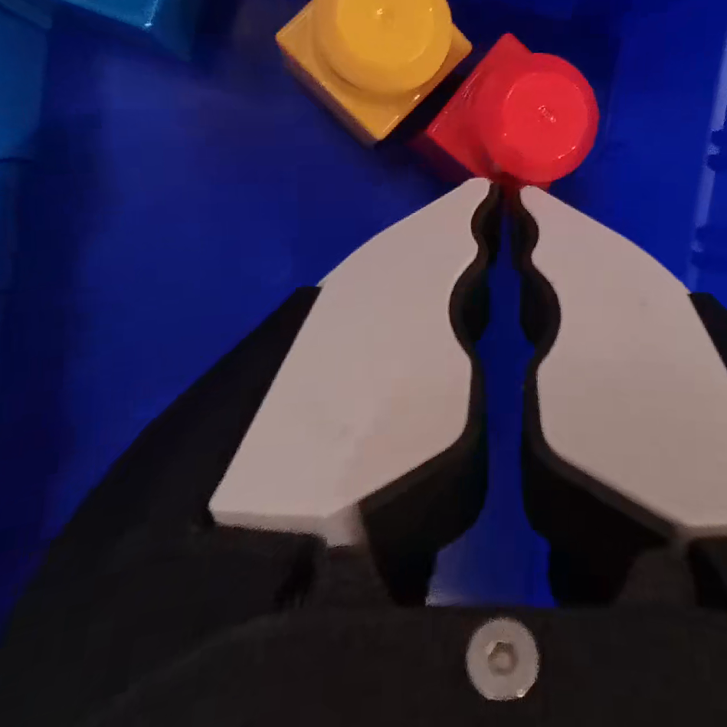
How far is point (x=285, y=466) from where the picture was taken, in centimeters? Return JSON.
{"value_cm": 7.7}
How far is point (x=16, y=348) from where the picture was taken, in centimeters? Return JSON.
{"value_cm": 18.1}
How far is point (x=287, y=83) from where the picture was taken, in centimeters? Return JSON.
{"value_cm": 16.3}
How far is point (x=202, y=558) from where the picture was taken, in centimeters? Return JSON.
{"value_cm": 7.2}
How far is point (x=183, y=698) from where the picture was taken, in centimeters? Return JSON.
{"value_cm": 5.9}
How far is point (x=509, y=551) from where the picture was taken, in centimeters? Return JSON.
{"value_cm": 20.8}
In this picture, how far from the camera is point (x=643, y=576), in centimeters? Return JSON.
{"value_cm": 6.1}
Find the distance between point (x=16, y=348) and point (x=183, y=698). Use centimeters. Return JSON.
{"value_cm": 14.4}
